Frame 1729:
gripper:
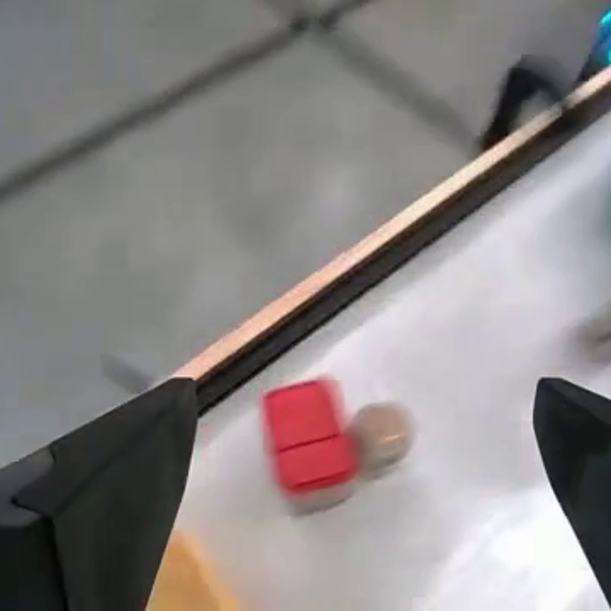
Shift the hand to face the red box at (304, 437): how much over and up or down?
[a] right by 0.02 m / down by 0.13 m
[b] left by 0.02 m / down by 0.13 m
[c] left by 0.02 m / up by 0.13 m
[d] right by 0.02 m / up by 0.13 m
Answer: b
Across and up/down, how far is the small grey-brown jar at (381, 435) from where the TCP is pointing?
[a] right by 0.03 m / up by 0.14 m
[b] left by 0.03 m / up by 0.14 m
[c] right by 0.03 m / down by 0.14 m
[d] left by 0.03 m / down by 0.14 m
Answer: c
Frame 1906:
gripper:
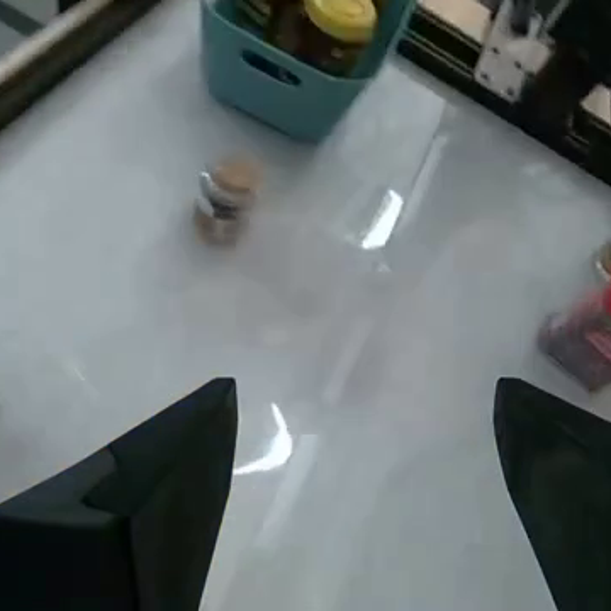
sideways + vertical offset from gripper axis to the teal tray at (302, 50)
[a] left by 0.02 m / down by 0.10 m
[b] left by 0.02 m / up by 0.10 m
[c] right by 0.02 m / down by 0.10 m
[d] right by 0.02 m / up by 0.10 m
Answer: b
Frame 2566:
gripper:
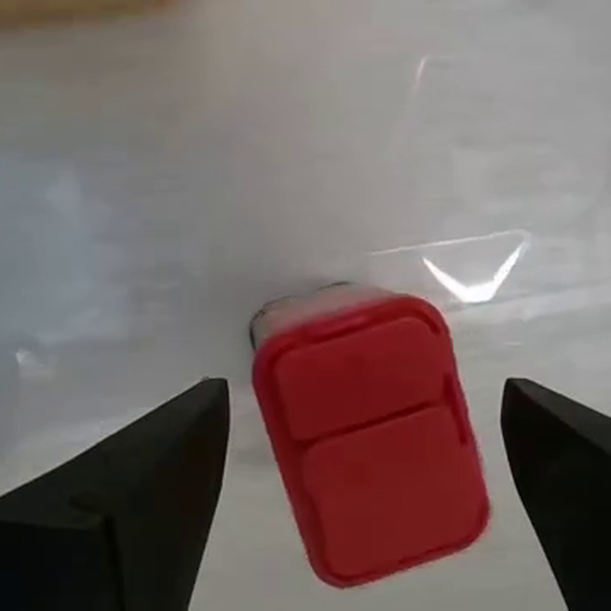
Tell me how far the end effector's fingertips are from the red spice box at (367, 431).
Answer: 0.02 m.
